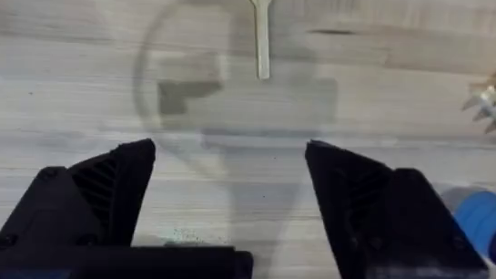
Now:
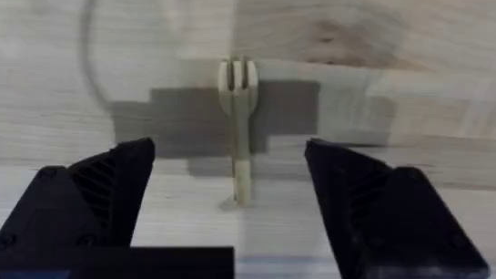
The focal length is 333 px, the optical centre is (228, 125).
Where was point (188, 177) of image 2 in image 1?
[226, 55]
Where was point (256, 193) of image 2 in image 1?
[272, 71]
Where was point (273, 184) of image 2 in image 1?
[284, 63]
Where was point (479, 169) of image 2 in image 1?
[422, 52]
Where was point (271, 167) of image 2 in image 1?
[282, 48]
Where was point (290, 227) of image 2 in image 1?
[297, 102]
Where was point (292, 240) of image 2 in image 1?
[299, 114]
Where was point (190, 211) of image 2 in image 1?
[226, 85]
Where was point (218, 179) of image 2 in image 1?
[246, 57]
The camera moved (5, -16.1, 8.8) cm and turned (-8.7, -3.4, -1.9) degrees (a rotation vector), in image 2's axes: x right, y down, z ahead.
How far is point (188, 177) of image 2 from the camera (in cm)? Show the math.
Match in image 1: (226, 55)
Lens distortion: small
Corrected for the turn = (226, 55) rotated by (8.7, 3.4, 1.9) degrees = (249, 0)
Disparity in y = 0 - 177 = -177 px
Pixels from centre = 0 - 125 = -125 px
Depth = (focal length * move down - pixels from centre * move ahead) / disparity = (333 * (-16.1) - (-125) * 8.8) / (-177) = (-5361.3 - (-1100)) / (-177) = -4261.3 / (-177) = 24.1 cm
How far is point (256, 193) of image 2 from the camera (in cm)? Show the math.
Match in image 1: (272, 71)
Lens distortion: small
Corrected for the turn = (272, 71) rotated by (8.7, 3.4, 1.9) degrees = (297, 18)
Disparity in y = 18 - 193 = -175 px
Pixels from centre = 18 - 125 = -107 px
Depth = (focal length * move down - pixels from centre * move ahead) / disparity = (333 * (-16.1) - (-107) * 8.8) / (-175) = (-5361.3 - (-941.6)) / (-175) = -4419.7 / (-175) = 25.3 cm
